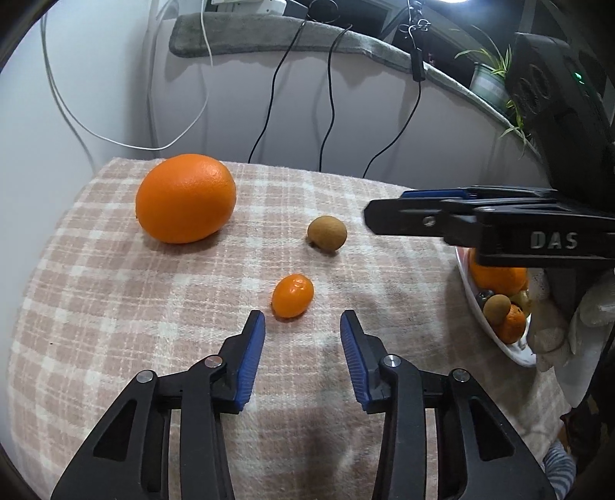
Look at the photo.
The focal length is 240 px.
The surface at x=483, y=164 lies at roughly 18.3 in from the camera.
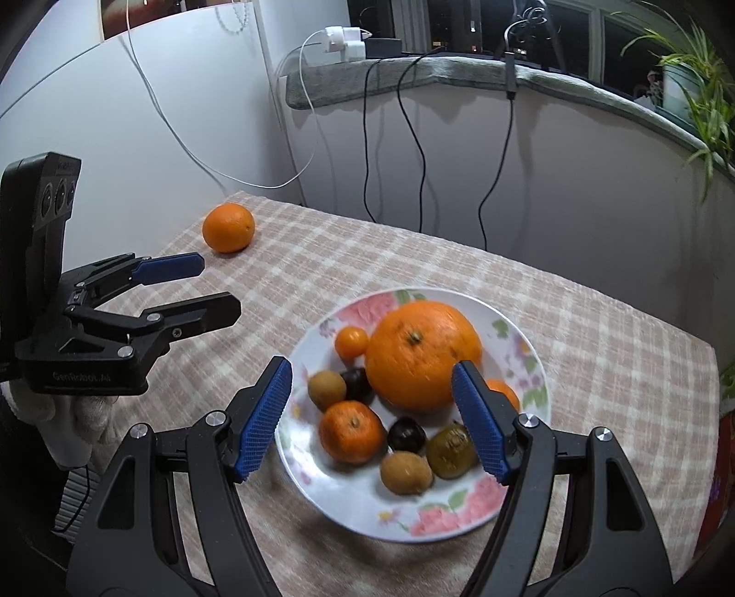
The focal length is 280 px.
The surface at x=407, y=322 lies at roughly 6.5 in from the camera.
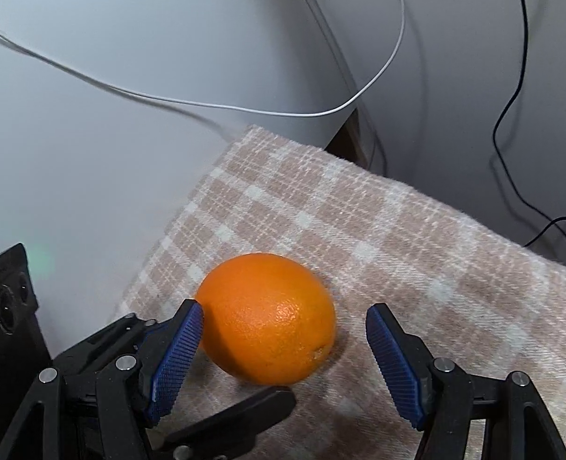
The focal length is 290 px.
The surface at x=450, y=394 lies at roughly 2.3 in from the camera.
